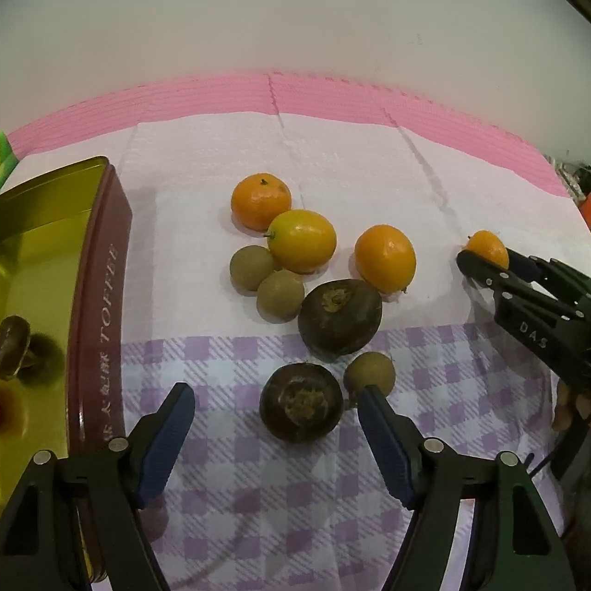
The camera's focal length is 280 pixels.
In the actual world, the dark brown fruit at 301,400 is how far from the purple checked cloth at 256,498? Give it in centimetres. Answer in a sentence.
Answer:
The purple checked cloth lies at a distance from the dark brown fruit at 301,400 of about 5.5cm.
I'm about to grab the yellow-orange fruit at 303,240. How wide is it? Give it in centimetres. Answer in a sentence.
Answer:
A grasp on the yellow-orange fruit at 303,240 requires a jaw opening of about 3.8cm.
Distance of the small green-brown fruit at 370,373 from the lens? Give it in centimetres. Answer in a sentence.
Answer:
The scene depth at the small green-brown fruit at 370,373 is 12.7cm.
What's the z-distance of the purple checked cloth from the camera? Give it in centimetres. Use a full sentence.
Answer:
The distance between the camera and the purple checked cloth comes out to 11.5cm.
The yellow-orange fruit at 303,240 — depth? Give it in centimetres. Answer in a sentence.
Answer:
The range from the camera to the yellow-orange fruit at 303,240 is 14.4cm.
